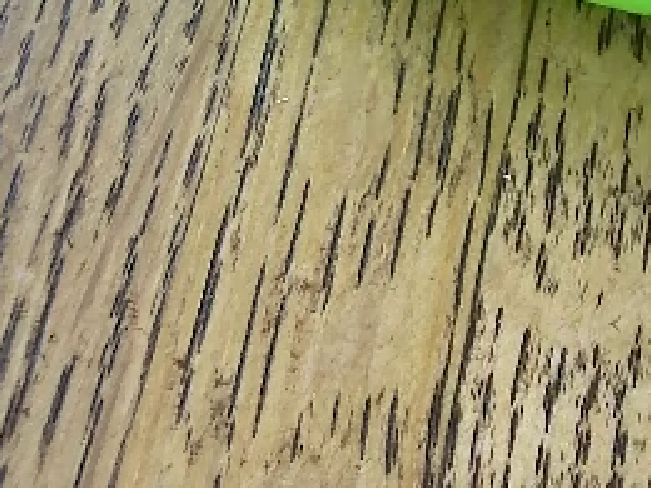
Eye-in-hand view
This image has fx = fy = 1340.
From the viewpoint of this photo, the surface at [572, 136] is 7.7 cm away.
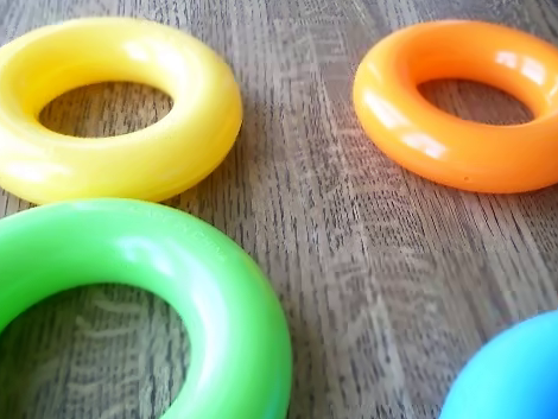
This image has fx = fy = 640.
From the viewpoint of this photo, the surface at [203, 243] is 14.3 cm away.
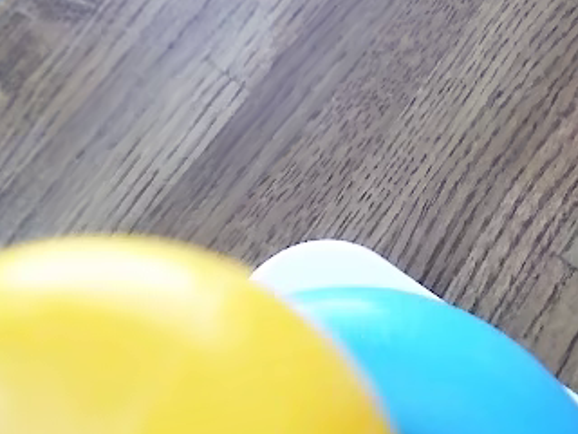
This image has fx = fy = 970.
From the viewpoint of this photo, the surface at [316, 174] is 25.3 cm away.
